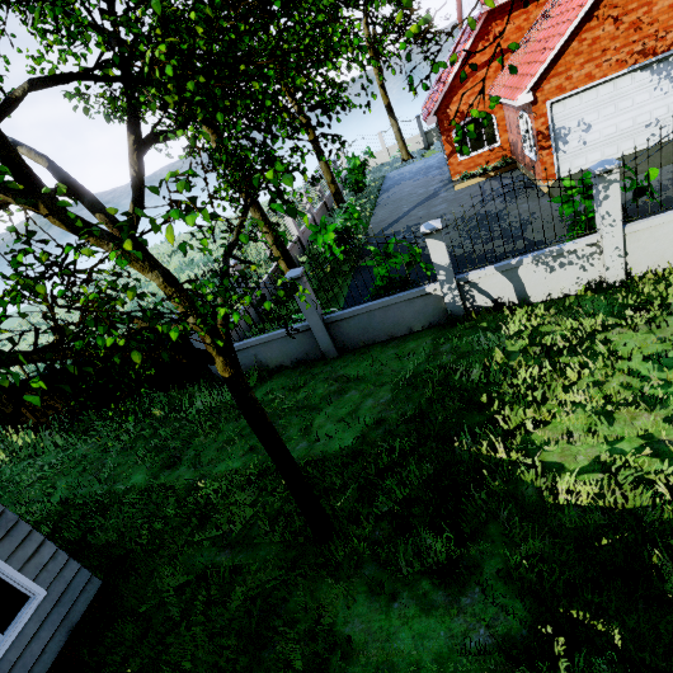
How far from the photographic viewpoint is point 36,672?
18.3 feet

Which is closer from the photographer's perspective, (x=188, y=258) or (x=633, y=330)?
(x=633, y=330)

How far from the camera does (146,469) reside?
31.1 ft

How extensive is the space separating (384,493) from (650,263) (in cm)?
723

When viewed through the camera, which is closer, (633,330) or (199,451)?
(633,330)

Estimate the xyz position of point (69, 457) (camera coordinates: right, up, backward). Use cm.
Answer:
(-740, -341, -1164)

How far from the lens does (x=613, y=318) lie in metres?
7.20

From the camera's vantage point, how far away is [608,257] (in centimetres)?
804

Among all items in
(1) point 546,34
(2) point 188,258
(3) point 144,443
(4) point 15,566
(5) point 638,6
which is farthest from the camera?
(2) point 188,258

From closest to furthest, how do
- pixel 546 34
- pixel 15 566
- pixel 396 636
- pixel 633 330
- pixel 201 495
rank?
pixel 396 636 → pixel 15 566 → pixel 633 330 → pixel 201 495 → pixel 546 34

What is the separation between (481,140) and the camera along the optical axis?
19.4 m

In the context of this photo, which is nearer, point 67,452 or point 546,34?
point 67,452

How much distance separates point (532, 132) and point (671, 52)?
409cm

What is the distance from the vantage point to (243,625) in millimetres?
5329

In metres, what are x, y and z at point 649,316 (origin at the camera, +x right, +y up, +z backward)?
(5.56, 0.34, -6.90)

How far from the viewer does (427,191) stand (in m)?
22.0

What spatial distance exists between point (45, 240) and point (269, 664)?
498 centimetres

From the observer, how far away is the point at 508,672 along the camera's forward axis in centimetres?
372

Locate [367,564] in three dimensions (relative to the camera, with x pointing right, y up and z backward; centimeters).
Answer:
(42, -301, -520)

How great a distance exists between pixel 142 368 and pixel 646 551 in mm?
6299

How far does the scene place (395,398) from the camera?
310 inches

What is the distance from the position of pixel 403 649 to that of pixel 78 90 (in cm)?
889

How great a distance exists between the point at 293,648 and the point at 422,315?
6.91 m
